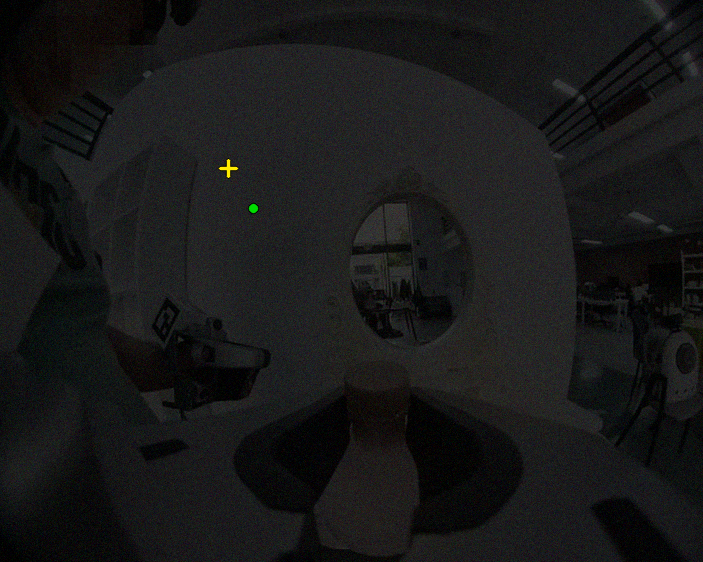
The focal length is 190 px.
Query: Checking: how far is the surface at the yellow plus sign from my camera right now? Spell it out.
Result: seven hundred ninety-five millimetres
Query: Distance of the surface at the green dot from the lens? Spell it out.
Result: seven hundred fifty-nine millimetres
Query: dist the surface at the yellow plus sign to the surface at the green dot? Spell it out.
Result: two hundred ninety-two millimetres
